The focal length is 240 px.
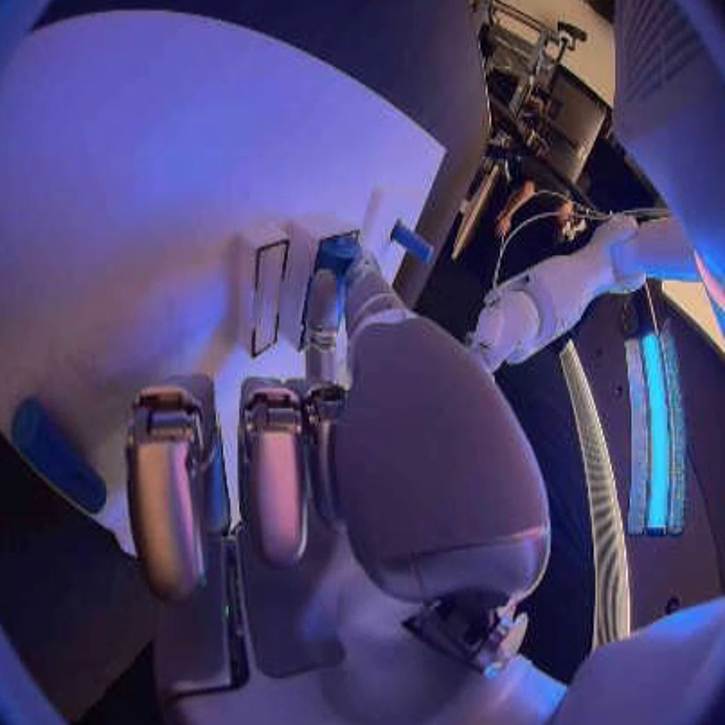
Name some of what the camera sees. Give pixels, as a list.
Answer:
- blue strip (56, 456)

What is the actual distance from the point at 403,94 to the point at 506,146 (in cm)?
63.7

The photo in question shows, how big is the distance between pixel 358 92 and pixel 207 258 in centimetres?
10.3

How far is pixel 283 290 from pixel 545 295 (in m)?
0.41

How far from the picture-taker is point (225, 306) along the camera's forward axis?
105 mm

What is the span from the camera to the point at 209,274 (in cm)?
8.7

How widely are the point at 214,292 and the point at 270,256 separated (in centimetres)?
2.9

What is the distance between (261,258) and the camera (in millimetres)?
96

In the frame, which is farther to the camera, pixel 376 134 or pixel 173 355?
pixel 376 134

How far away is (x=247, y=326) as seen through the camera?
0.12 m

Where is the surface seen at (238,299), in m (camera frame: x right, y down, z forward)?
(-0.062, -0.025, 0.109)

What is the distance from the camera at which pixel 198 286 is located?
8.5 cm

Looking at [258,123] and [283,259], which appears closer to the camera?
[258,123]

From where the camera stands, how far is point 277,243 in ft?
0.33

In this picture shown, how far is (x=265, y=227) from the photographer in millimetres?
101

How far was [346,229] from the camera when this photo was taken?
0.439ft

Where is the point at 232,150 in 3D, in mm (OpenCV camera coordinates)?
(-47, -61, 67)

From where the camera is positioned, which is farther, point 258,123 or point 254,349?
point 254,349
